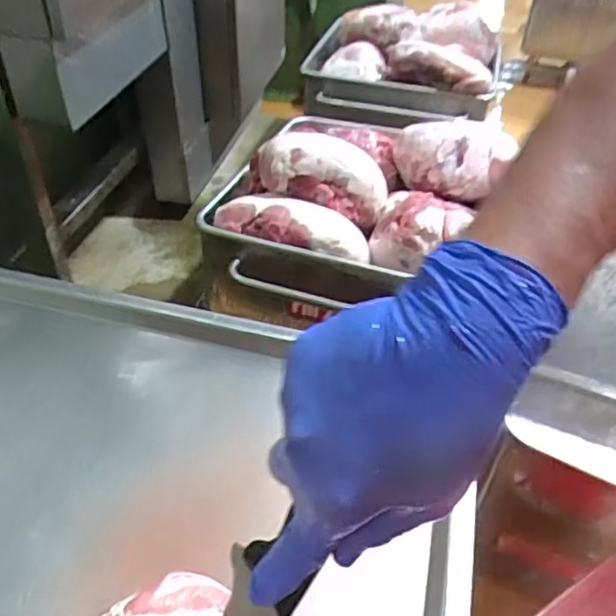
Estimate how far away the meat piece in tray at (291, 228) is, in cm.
123.6
